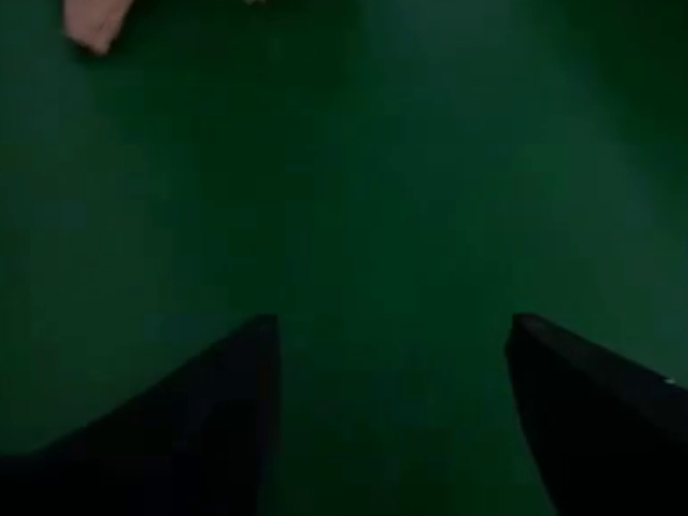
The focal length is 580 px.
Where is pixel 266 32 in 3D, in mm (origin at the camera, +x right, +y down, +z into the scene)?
(-23, -68, 172)

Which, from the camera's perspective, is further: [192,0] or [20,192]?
[192,0]

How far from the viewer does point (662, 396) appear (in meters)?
0.073

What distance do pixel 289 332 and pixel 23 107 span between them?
8.8 cm

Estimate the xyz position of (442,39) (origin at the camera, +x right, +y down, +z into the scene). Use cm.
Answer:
(3.2, -7.2, 18.7)

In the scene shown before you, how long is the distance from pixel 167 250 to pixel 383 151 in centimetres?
6.4

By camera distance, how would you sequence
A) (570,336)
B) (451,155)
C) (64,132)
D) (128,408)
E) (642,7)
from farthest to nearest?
(642,7)
(451,155)
(64,132)
(570,336)
(128,408)

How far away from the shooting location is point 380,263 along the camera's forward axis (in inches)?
5.59

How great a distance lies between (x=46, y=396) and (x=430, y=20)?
6.22 inches

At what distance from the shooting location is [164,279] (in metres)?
0.129

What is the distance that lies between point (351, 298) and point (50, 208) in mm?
72

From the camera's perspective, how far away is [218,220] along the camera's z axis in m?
0.139

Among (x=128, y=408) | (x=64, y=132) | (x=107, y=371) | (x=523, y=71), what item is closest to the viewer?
(x=128, y=408)

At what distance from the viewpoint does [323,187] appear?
0.149m

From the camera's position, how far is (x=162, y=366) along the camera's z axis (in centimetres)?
12.0

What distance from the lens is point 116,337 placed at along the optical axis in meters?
0.120

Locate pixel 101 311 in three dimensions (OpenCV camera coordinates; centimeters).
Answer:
(-5.1, 1.1, 12.2)

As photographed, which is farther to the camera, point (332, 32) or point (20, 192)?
point (332, 32)

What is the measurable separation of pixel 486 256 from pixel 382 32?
0.083m

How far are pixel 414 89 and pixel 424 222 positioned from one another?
4.7 centimetres

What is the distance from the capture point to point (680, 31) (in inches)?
8.62

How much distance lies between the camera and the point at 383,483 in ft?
0.386
